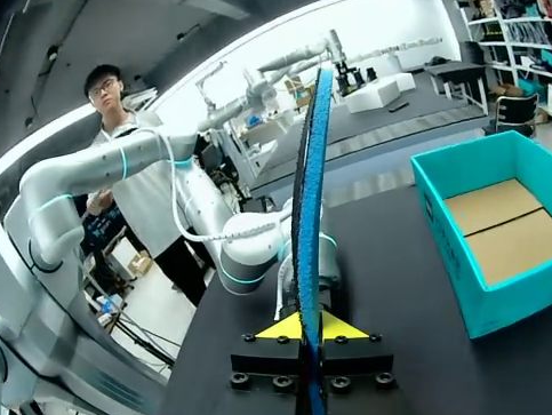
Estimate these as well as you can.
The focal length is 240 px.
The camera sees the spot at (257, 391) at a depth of 60 mm.
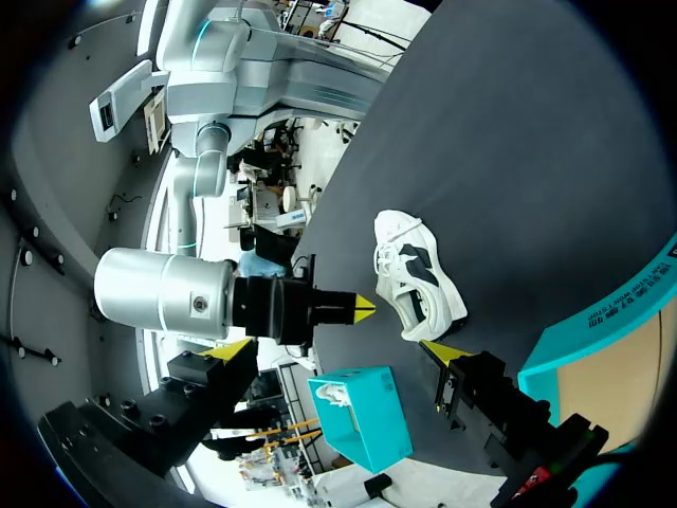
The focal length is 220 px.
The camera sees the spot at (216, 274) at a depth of 217 mm.
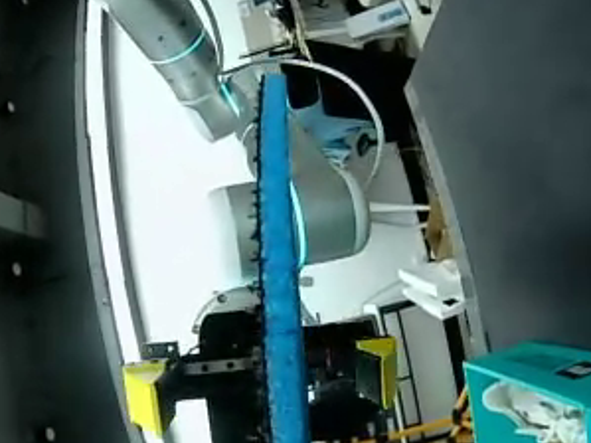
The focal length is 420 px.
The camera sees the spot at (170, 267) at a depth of 3314 mm.
